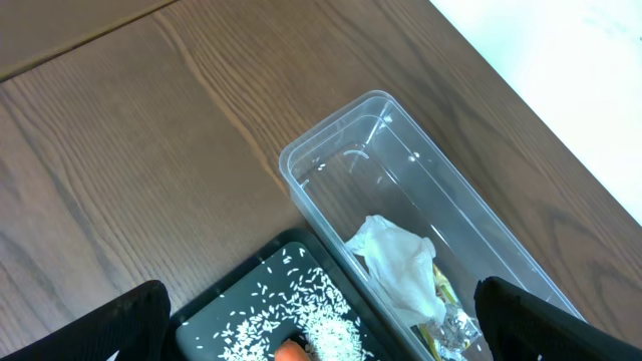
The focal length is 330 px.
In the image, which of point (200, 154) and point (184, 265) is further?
point (200, 154)

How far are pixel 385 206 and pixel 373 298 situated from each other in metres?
0.114

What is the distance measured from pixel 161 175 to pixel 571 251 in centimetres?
50.9

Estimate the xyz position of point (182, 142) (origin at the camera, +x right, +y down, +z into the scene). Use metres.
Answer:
(-0.165, -0.044, 0.380)

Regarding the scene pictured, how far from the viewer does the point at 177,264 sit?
34.2 cm

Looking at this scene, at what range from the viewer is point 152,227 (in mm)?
349

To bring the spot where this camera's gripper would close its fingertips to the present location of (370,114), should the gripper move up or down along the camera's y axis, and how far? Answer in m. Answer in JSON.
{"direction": "up", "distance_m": 0.107}

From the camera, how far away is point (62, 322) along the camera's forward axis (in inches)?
12.27

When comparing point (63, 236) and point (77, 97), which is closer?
point (63, 236)

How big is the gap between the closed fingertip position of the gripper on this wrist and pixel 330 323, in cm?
27.6

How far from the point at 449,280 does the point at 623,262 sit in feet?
0.802

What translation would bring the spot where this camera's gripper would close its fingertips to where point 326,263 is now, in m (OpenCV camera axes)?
(0.005, 0.058, 0.266)

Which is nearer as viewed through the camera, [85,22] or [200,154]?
[200,154]

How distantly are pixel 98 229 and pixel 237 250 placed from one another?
146 millimetres

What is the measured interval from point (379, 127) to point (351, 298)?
0.196 meters

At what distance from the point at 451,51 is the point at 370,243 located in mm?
316

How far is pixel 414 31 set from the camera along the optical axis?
48.0 cm

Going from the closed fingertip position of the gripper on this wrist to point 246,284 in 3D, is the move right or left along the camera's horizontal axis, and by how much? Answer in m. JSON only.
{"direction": "left", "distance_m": 0.080}

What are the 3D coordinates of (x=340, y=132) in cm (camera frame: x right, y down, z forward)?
(1.9, -5.1, 34.9)

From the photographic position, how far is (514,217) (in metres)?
0.412

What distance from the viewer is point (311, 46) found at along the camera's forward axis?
1.463 ft

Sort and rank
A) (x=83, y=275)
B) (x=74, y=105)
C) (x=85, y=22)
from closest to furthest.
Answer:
1. (x=83, y=275)
2. (x=74, y=105)
3. (x=85, y=22)

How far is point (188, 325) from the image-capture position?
0.325 m

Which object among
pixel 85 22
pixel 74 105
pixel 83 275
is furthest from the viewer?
pixel 85 22

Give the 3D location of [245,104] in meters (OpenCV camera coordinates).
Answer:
(-0.097, -0.095, 0.407)

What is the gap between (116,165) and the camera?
0.361 meters

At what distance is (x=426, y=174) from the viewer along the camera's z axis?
37.0 cm
